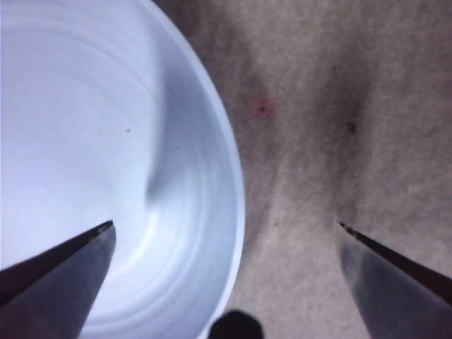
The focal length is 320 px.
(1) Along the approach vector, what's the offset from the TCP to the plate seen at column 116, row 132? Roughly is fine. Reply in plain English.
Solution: Moving straight along its axis, the tool tip reaches the level of the plate seen at column 116, row 132 after 0.03 meters.
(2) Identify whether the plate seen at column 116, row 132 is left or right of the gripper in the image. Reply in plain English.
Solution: The lateral correction needed for the plate seen at column 116, row 132 is to the left.
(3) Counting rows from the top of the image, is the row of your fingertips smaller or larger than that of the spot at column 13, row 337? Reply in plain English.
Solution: The row number is smaller for the fingertips.
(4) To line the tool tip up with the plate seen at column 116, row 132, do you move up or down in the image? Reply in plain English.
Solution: In my own camera frame, to point at the plate seen at column 116, row 132 I have to go up.
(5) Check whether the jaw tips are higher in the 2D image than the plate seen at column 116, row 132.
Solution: No.
